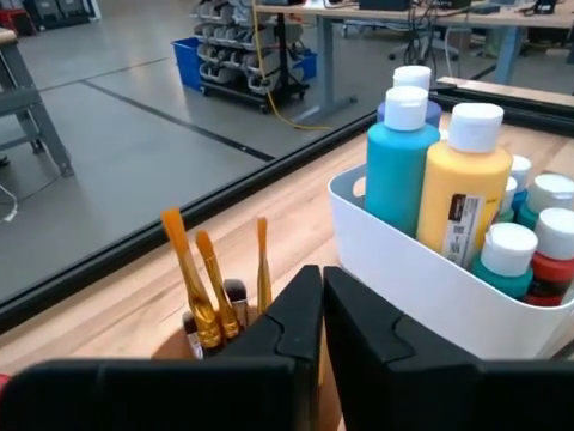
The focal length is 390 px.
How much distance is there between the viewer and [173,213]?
14.9 centimetres

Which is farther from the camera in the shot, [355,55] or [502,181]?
[355,55]

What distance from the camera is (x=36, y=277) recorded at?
1.676 meters

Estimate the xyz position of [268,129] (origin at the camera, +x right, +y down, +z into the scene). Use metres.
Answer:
(-0.133, -0.613, 2.790)

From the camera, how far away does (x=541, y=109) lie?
1.983 ft

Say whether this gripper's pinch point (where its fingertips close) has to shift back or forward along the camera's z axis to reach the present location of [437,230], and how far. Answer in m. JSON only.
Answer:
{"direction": "forward", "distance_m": 0.143}

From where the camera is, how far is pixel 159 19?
5.592m

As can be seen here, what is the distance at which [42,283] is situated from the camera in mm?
355

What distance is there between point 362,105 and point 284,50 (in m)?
0.736

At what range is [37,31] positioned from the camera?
5.661 m

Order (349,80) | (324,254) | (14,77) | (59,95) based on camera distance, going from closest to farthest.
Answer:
1. (324,254)
2. (14,77)
3. (349,80)
4. (59,95)

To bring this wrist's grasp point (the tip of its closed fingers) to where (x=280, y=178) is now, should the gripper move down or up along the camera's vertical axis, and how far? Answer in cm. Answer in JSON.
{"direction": "up", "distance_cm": 6.8}

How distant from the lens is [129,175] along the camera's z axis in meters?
2.389

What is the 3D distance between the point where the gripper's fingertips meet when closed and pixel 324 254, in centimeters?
27.6

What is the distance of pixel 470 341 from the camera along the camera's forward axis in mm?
259

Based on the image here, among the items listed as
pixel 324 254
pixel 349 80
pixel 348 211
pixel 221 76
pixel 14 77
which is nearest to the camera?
pixel 348 211

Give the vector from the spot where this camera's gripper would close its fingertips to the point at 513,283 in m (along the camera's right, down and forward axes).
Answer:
(0.125, 0.020, 0.119)

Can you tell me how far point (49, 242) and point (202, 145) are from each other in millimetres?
1152

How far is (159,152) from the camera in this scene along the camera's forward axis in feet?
8.596

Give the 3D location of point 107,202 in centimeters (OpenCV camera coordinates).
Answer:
(-99.7, -6.9, 214.0)

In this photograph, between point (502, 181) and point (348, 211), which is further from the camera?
point (348, 211)

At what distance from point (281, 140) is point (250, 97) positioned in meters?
0.670

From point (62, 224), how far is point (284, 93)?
6.196 ft

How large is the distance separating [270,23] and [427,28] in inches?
51.42

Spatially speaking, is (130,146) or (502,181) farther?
(130,146)

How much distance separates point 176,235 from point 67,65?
17.517ft

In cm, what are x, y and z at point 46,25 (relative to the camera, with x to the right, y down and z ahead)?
(-347.1, -273.0, 555.2)
